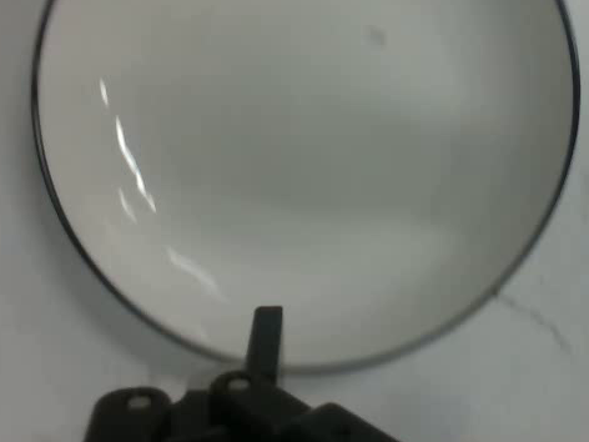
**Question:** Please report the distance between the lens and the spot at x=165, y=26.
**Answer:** Approximately 281 mm.

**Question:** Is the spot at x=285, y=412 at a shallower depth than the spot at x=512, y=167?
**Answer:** Yep.

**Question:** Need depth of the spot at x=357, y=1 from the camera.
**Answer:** Approximately 281 mm.

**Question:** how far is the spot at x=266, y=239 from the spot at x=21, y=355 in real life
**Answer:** Approximately 104 mm.

